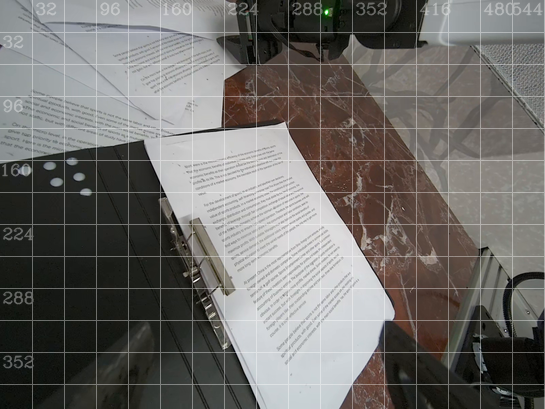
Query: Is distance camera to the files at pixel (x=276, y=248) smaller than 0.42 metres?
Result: Yes
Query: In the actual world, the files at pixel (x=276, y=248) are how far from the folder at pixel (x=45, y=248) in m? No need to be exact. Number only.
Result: 0.20
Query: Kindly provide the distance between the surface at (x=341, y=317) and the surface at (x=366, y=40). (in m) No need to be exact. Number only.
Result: 0.28
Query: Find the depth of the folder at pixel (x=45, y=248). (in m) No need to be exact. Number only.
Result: 0.16
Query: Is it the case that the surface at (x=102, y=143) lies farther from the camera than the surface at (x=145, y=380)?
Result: Yes
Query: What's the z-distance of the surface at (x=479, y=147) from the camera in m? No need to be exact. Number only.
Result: 0.54
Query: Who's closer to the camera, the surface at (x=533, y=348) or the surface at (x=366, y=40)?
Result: surface at (x=366, y=40)
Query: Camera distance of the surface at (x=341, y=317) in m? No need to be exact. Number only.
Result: 0.27
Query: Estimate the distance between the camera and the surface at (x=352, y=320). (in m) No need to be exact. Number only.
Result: 0.27
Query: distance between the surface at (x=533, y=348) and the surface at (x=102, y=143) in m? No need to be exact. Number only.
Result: 0.57
